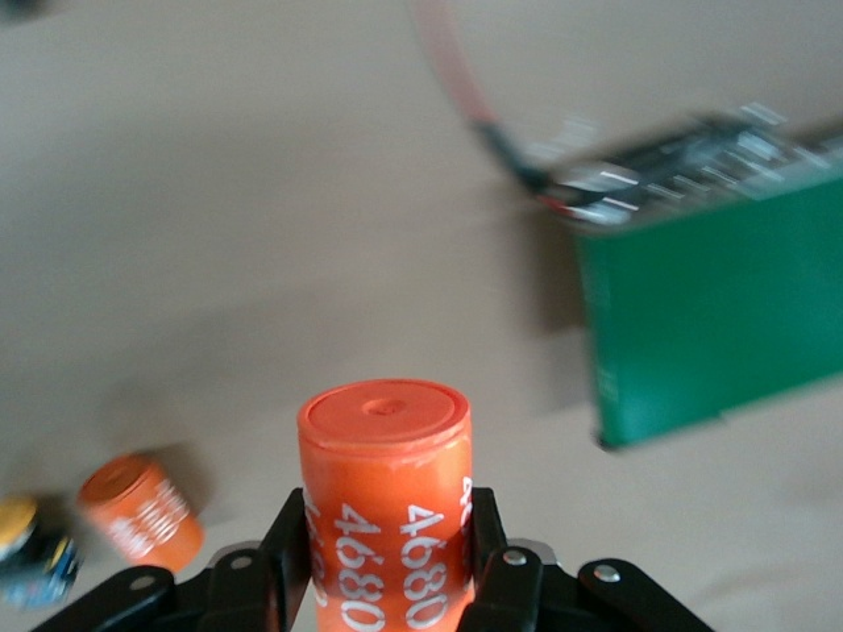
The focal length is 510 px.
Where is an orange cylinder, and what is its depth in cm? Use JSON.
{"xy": [385, 444], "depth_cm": 11.8}
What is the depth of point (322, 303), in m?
0.32
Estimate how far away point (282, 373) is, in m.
0.34
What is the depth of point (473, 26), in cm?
25.7
